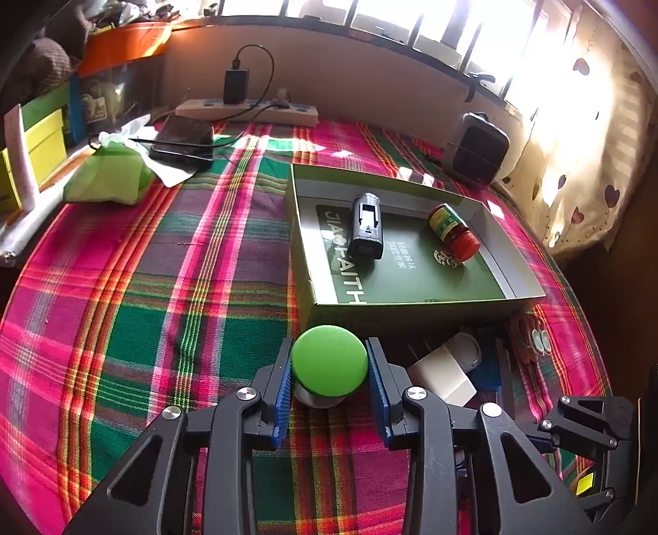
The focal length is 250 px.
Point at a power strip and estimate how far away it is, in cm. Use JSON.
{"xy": [247, 111], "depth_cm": 33.8}
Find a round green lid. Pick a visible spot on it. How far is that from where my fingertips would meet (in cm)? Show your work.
Where the fingertips would meet: pixel (327, 345), depth: about 13.1 cm
Round green lid: pixel (329, 361), depth: about 10.2 cm
Ahead = object depth - fingertip depth = 10.2 - 13.1 = -2.9 cm
Right of the fingertips: about 0.1 cm
Down from the fingertips: about -0.1 cm
Straight-line distance = sqrt(ahead^2 + right^2 + down^2) = sqrt((-2.9)^2 + 0.1^2 + (-0.1)^2) = 2.9 cm
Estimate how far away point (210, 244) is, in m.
0.17
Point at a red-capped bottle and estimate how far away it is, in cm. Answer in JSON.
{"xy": [452, 235], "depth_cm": 21.9}
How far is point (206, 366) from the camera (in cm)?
12.0
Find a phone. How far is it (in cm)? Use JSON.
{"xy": [183, 140], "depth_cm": 22.9}
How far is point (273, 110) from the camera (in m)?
0.35
